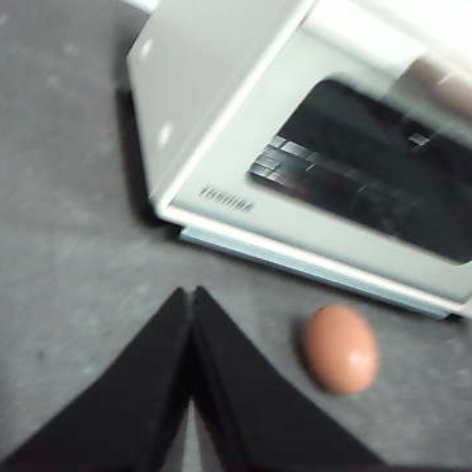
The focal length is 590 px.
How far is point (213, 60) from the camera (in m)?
0.367
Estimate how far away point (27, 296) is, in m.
0.307
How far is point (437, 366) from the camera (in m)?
0.476
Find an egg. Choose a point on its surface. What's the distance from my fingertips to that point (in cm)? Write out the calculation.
Where the fingertips would meet: pixel (196, 303), depth: about 12.3 cm
Egg: pixel (341, 345), depth: about 37.4 cm
Ahead = object depth - fingertip depth = 37.4 - 12.3 = 25.1 cm
Right of the fingertips: about 9.4 cm
Down from the fingertips: about 8.7 cm
Total distance = sqrt(ahead^2 + right^2 + down^2) = sqrt(25.1^2 + 9.4^2 + 8.7^2) = 28.2 cm
